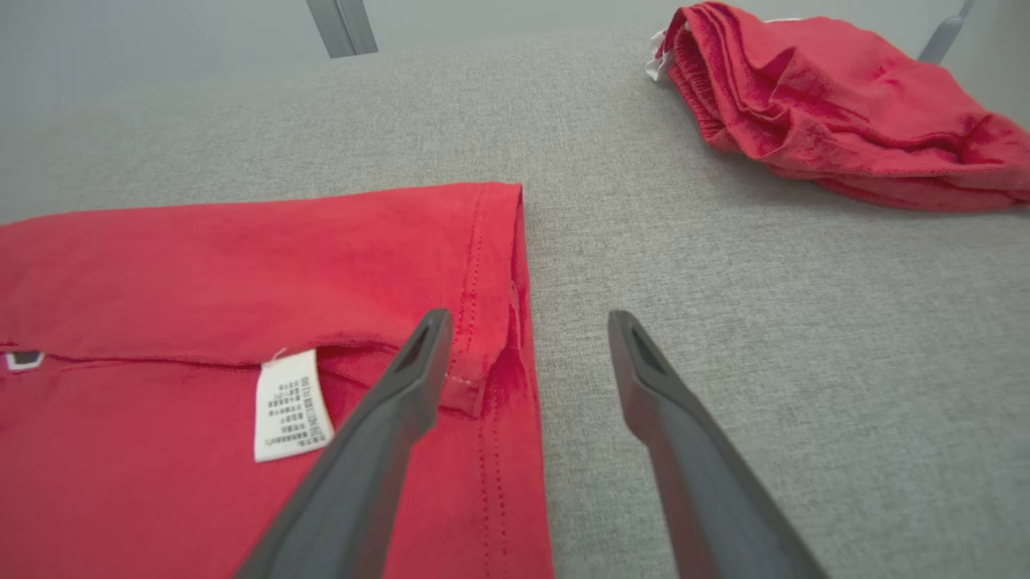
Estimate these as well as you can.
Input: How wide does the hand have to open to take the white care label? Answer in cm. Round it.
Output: About 2 cm
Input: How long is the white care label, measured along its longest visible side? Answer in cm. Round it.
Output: About 3 cm
